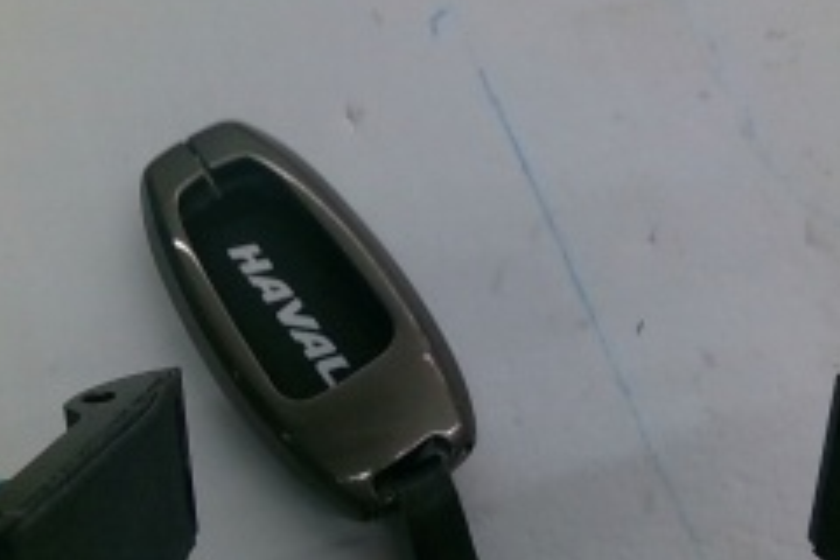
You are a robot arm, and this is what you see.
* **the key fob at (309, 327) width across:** 1.6 in
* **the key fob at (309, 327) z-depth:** 5.9 in
